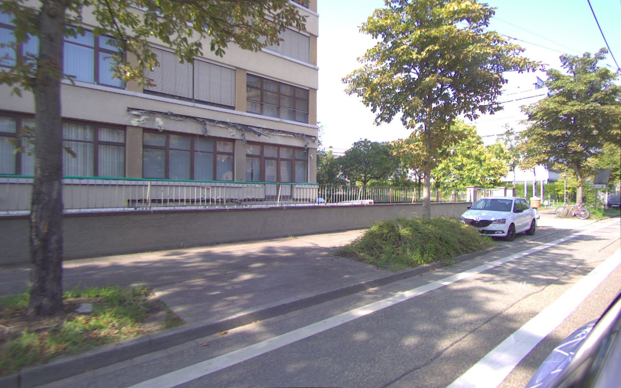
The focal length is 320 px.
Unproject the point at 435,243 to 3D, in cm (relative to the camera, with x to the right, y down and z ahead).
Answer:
(301, 119, 747)

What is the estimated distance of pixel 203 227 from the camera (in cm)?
872

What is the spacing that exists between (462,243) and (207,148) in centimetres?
1488

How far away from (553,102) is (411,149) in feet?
53.7

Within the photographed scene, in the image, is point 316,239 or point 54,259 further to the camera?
point 316,239

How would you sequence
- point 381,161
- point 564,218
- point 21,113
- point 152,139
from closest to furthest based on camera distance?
point 21,113 → point 152,139 → point 564,218 → point 381,161

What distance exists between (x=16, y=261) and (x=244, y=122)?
14477mm

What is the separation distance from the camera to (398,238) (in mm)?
7487

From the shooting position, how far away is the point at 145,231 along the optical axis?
25.5ft

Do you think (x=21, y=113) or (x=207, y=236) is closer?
(x=207, y=236)

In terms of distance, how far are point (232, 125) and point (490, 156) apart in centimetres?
2091

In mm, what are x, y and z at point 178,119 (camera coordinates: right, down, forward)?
(-6808, -3650, 17095)

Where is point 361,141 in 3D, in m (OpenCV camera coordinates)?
(6.77, -5.76, 39.71)

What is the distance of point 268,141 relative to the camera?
20.8 meters

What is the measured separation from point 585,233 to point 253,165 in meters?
16.6

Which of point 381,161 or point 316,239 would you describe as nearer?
point 316,239

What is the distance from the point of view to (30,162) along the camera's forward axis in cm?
1371

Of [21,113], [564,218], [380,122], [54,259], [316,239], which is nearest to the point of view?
[54,259]

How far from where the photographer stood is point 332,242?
9.42 metres

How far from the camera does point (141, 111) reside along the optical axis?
52.4 ft

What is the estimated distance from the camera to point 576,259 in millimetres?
7343

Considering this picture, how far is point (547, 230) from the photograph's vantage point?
13413 mm

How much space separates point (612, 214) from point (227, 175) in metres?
26.5
